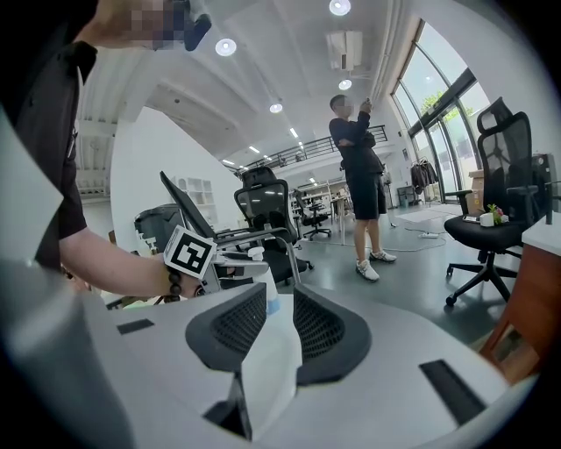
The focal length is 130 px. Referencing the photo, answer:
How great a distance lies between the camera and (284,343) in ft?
0.657

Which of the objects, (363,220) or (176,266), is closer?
(176,266)

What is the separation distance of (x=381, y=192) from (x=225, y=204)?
3544 millimetres

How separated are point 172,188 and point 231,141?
277.49 inches

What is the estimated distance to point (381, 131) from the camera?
14.329 feet

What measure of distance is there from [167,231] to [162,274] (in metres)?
1.307

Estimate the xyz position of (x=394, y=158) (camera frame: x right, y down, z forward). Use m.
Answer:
(4.854, -2.674, 4.345)

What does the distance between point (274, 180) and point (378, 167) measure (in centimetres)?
88.3

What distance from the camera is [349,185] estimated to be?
3.444ft

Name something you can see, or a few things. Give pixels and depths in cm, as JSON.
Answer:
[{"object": "bottle", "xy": [263, 279], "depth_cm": 26.5}]

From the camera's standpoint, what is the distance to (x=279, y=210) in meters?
1.222

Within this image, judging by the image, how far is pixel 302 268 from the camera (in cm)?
65.7

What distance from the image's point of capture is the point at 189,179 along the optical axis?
2.499 meters

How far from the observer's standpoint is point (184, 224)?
4.135ft

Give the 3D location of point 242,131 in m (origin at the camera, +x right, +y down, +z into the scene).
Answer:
(-1.928, -4.400, 5.658)

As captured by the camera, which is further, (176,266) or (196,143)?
(196,143)

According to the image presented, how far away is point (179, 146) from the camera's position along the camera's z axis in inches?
94.64
